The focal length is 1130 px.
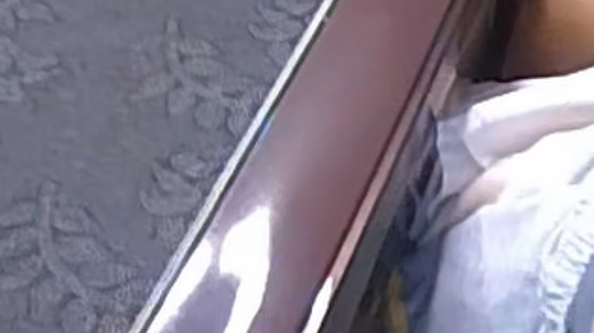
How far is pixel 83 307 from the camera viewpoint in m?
0.610

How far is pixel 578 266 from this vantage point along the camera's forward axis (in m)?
0.664

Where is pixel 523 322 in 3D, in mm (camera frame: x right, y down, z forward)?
(144, 99, 710)

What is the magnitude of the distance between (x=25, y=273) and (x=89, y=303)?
0.049 meters

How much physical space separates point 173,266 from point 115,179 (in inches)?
3.29

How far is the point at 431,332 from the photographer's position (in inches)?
29.46

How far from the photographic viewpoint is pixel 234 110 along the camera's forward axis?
721mm

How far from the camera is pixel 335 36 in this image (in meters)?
0.752

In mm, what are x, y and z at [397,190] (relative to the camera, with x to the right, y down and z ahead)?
(70, 17, 784)

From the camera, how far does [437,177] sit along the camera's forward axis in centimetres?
85.2

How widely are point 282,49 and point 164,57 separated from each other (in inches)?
3.16

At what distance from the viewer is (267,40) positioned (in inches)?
30.35

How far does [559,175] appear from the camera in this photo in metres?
0.738

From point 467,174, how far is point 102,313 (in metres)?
0.318

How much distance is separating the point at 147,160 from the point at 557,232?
256mm

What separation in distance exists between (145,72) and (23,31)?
0.112 metres

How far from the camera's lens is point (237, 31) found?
78.3 centimetres

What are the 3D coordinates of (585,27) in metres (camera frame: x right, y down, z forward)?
(0.261, -0.126, 1.005)
